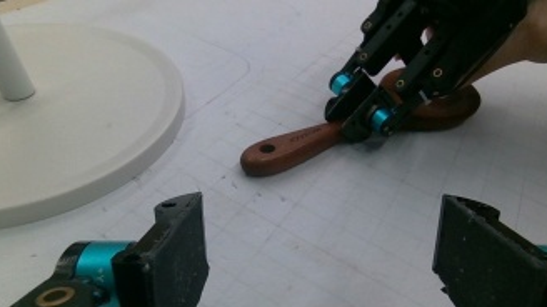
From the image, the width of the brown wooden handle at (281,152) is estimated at 2.1 centimeters.
